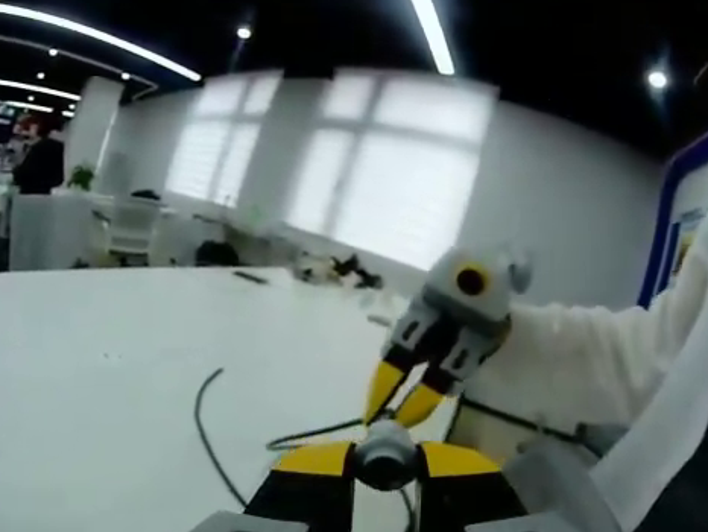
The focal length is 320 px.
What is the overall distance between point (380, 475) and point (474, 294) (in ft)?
0.629

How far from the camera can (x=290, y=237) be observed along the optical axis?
2952 mm

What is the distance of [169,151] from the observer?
12.234ft

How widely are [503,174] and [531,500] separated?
2.471 meters

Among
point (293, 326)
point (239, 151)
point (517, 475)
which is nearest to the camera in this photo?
point (517, 475)

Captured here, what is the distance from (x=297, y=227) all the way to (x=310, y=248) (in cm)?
25.9

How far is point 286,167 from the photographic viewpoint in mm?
2993

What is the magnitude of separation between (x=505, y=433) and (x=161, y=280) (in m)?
2.515

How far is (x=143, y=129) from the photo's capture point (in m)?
4.068

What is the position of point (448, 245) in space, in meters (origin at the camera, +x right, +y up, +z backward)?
(0.737, 0.168, -2.439)

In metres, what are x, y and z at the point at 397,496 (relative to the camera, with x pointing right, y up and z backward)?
(0.058, -0.343, -0.389)

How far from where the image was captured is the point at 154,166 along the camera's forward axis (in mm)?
3855

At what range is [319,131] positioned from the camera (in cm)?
286.9

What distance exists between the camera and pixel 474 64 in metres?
2.291

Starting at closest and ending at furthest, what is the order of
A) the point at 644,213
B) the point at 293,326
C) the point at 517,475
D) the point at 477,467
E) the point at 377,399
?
the point at 477,467, the point at 377,399, the point at 517,475, the point at 293,326, the point at 644,213

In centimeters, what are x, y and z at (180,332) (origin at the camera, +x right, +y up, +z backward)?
(-43.7, -15.3, -70.8)

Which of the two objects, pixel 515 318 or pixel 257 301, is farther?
pixel 257 301

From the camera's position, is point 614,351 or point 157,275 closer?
point 614,351

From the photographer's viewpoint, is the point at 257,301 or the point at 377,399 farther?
the point at 257,301

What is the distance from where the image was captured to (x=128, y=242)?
2440 mm

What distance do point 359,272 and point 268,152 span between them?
1.854 meters

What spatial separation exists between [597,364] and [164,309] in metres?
0.968

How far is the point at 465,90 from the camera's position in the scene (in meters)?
2.362
